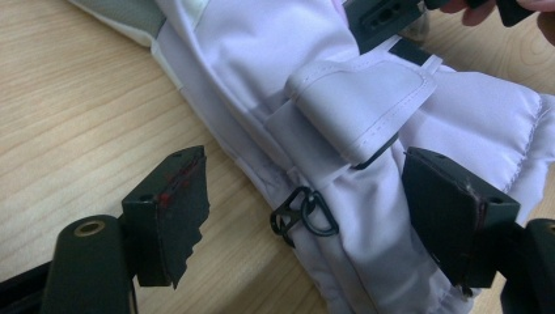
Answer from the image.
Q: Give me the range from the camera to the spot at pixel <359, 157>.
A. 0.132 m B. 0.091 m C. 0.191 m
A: B.
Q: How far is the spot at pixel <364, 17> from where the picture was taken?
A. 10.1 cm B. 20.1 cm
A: A.
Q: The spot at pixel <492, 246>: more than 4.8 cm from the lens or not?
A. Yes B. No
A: A.
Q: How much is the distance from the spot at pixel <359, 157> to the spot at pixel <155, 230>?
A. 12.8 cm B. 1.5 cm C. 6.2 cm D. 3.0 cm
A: C.
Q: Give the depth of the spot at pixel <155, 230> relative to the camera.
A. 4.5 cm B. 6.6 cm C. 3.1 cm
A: B.
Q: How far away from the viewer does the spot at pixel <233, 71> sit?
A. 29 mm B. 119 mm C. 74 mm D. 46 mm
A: B.
